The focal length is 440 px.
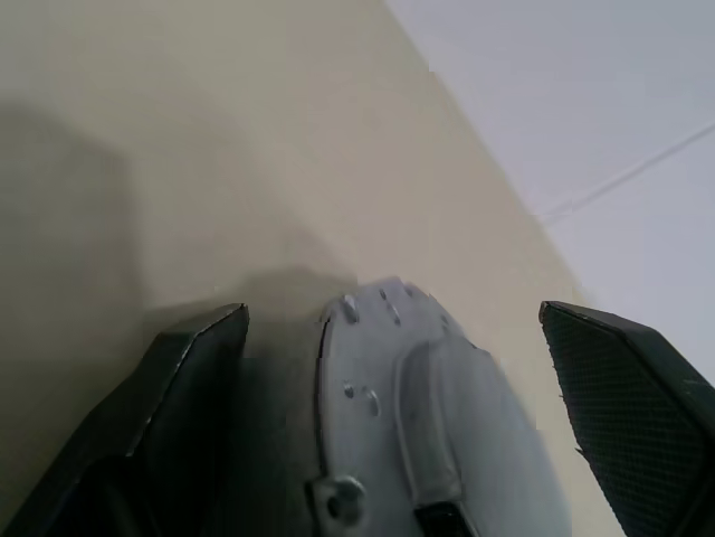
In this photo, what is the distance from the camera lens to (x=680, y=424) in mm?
59

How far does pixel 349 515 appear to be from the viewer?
0.199 ft

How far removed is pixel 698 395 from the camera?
61 mm

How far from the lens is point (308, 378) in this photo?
0.075 m

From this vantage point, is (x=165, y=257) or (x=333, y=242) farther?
(x=333, y=242)

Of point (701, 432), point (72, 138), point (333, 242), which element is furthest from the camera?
point (333, 242)

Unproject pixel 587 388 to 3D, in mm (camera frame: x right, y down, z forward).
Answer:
(44, 23, 84)

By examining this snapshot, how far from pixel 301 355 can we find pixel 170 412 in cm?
2.7

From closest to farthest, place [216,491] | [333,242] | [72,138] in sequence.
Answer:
[216,491]
[72,138]
[333,242]

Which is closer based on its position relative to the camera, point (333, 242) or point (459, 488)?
point (459, 488)

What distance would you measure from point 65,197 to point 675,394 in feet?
0.373

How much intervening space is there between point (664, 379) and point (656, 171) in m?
0.482

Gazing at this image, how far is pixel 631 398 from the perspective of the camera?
0.070 meters

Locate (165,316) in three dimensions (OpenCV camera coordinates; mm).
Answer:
(-42, 10, 95)

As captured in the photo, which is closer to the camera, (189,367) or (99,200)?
(189,367)

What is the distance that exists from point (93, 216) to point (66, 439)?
4.5cm

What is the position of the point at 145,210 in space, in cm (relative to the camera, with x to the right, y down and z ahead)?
(-5.0, -1.4, 10.3)

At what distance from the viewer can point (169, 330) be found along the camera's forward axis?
0.075 metres

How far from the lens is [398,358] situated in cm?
8.5

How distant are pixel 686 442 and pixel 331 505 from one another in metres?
0.049

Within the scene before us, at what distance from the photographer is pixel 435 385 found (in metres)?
0.077

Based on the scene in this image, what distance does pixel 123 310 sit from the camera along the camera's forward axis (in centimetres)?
8.9

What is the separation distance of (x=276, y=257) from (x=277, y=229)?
0.011m
